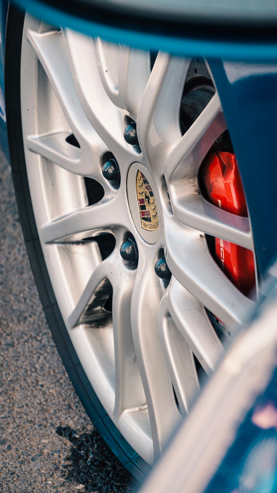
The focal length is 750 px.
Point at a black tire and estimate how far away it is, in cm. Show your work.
Pixel: (39, 260)
Endpoints: (8, 12), (139, 478)
Apparent size = √((139 - 8)² + (478 - 12)²) = 484 px
Actual size ≈ 52.2 cm
Distance = focal length × actual size / apparent size = 750 × 52.2 / 484 = 80.9 cm
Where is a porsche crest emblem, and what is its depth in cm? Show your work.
Pixel: (146, 204)
Endpoints: (140, 171), (151, 230)
Apparent size = √((151 - 140)² + (230 - 171)²) = 60 px
Actual size ≈ 5.5 cm
Distance = focal length × actual size / apparent size = 750 × 5.5 / 60 = 68.8 cm
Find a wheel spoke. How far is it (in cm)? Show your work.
Pixel: (153, 355)
Endpoints: (141, 260), (159, 454)
Apparent size = √((159 - 141)² + (454 - 260)²) = 195 px
Actual size ≈ 17.5 cm
Distance = focal length × actual size / apparent size = 750 × 17.5 / 195 = 67.3 cm
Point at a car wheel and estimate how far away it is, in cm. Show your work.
Pixel: (122, 222)
Endpoints: (84, 36), (164, 446)
Apparent size = √((164 - 84)² + (446 - 36)²) = 418 px
Actual size ≈ 38.5 cm
Distance = focal length × actual size / apparent size = 750 × 38.5 / 418 = 69.1 cm
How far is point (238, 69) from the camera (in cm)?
48.9
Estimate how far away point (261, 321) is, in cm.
42.1
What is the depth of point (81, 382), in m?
0.80
